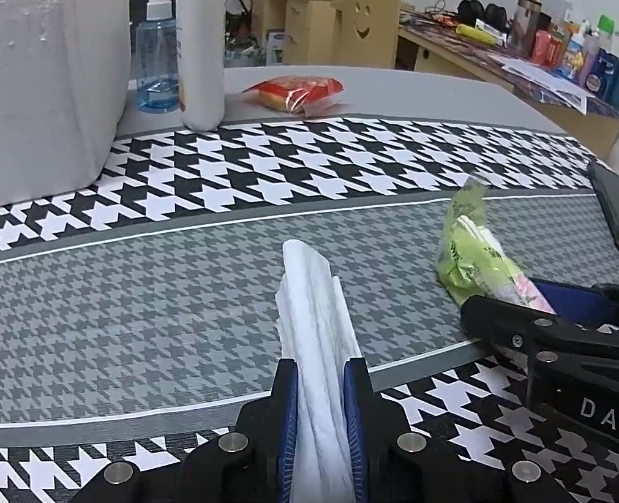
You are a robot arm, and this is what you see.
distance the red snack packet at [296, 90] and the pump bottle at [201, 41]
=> around 4.0in
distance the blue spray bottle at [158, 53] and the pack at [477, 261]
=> around 11.8in
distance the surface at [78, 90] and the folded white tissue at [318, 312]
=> around 7.5in
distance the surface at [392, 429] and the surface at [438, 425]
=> around 2.5in
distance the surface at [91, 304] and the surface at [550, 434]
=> around 8.7in
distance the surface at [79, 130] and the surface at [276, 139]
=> around 5.8in
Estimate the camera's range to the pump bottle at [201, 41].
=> around 9.2in
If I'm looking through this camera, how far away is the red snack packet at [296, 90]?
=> around 12.2in
